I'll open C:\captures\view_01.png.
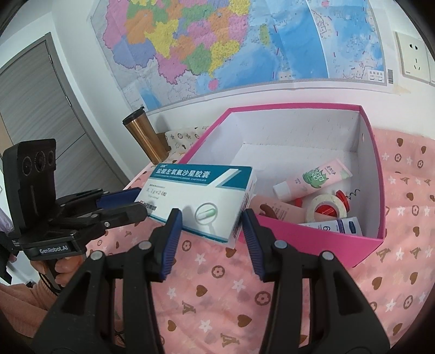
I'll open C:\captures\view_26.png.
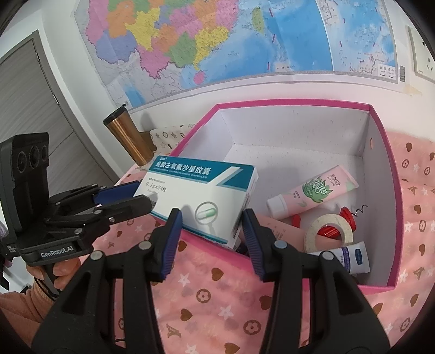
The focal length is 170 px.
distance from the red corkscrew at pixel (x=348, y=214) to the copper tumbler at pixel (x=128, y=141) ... 0.530 metres
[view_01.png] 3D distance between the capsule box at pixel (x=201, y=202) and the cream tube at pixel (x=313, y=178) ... 0.195 metres
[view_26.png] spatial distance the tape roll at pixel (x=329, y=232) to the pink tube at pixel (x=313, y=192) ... 0.059 metres
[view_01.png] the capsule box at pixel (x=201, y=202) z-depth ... 0.128 metres
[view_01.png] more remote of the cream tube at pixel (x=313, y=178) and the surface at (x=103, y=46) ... the surface at (x=103, y=46)
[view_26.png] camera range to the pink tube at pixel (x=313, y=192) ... 0.190 metres
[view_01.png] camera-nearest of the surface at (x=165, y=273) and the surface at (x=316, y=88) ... the surface at (x=165, y=273)
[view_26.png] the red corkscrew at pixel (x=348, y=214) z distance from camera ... 0.140 metres
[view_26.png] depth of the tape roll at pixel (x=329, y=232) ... 0.149 metres
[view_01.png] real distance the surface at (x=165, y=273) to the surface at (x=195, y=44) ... 0.431 metres
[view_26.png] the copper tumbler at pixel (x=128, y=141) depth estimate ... 0.452 metres
